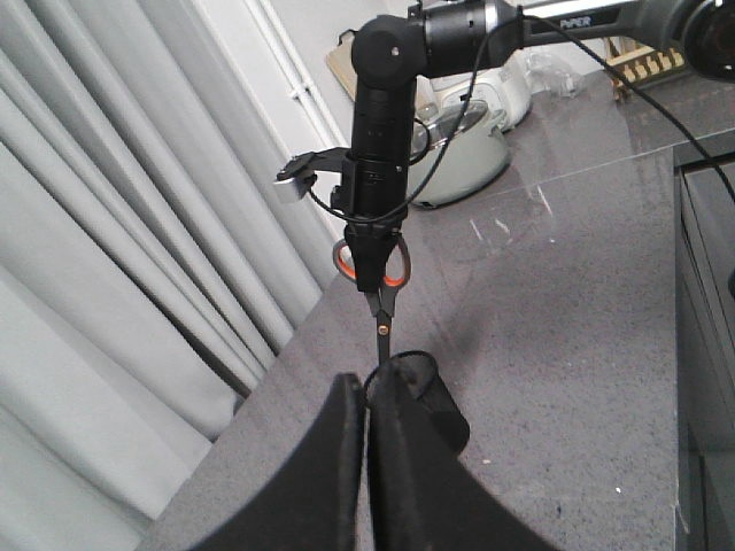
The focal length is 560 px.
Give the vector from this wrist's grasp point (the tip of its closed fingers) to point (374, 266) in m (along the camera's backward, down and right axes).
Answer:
(-0.414, -0.020, 0.007)

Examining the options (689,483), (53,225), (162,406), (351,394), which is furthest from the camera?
(162,406)

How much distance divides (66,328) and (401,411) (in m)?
0.707

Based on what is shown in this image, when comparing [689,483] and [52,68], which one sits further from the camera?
[52,68]

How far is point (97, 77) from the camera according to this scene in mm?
821

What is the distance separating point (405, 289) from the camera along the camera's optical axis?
951 mm

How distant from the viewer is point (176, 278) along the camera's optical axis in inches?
33.72

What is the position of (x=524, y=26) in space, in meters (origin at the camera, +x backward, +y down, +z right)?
(-0.436, -0.172, 0.119)

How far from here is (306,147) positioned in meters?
1.159

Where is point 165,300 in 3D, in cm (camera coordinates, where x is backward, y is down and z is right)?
(-83.8, 7.0, -29.8)

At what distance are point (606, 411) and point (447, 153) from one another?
0.649m

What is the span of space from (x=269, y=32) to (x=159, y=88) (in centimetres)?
29.5

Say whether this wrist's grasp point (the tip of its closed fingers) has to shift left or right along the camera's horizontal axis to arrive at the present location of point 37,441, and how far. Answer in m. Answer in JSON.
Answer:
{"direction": "left", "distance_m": 0.381}

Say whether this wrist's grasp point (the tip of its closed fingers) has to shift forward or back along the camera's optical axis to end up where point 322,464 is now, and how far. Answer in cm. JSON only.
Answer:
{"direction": "back", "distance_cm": 3.8}

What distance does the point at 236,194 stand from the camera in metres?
1.001

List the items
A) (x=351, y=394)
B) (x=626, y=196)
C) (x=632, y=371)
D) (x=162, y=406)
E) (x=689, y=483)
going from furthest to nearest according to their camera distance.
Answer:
(x=626, y=196)
(x=162, y=406)
(x=632, y=371)
(x=689, y=483)
(x=351, y=394)

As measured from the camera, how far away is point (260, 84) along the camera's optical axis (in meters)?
1.084

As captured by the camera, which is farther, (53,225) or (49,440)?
(53,225)

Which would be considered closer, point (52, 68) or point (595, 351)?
point (595, 351)

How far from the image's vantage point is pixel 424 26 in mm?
441

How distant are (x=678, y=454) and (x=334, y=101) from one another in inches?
38.27

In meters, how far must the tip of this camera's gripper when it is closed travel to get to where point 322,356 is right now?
0.795

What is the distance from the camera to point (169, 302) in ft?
2.758

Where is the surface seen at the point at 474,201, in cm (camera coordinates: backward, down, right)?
(-112.4, -10.2, 21.2)

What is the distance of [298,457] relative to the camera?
8.1 cm

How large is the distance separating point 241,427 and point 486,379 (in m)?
0.374

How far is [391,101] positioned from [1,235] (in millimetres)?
517
